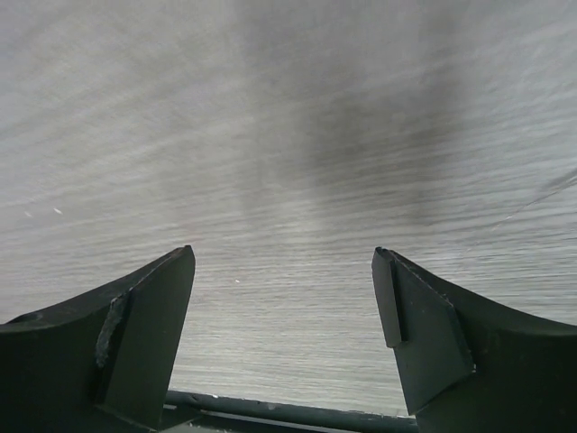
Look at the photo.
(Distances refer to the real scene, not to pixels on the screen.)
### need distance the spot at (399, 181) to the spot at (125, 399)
approximately 13.1 cm

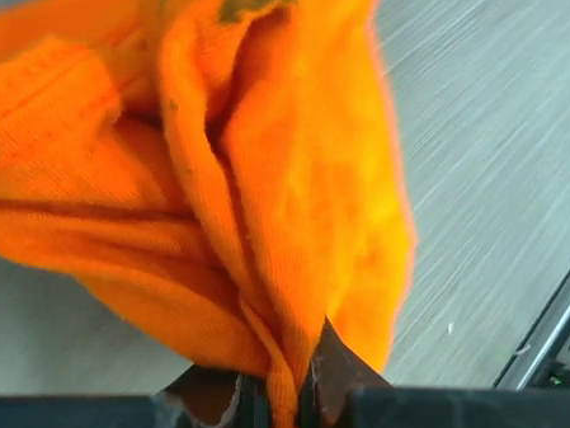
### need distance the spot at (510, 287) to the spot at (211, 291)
approximately 36.9 cm

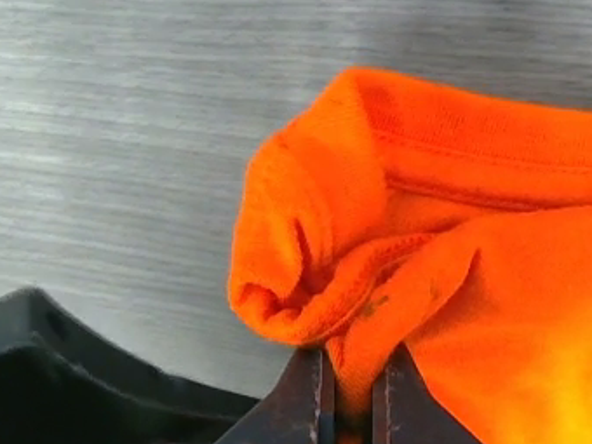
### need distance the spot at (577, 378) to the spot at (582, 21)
approximately 8.2 cm

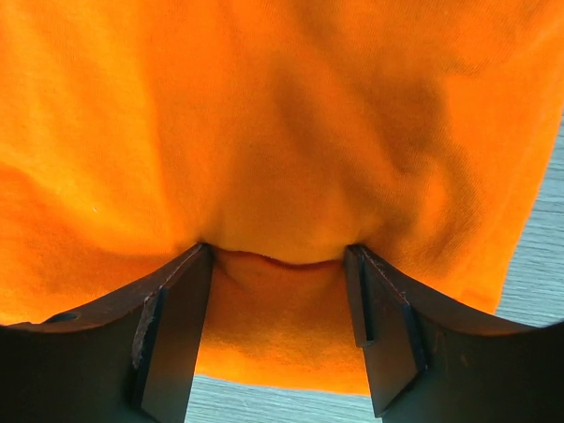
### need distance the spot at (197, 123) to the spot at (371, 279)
approximately 7.5 cm

